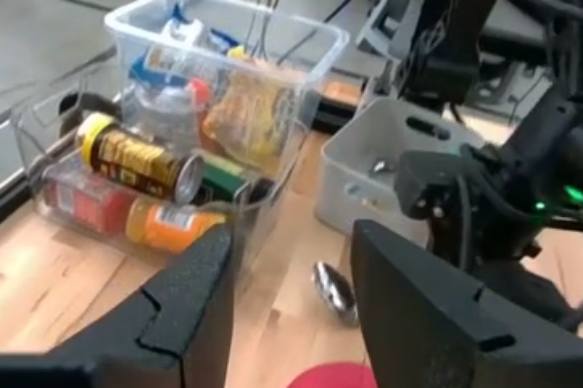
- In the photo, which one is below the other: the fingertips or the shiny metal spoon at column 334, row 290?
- The shiny metal spoon at column 334, row 290.
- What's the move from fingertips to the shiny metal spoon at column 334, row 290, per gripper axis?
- 6.8 cm right, 22.7 cm down, 30.9 cm forward.
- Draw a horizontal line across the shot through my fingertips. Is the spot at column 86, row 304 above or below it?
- Below.
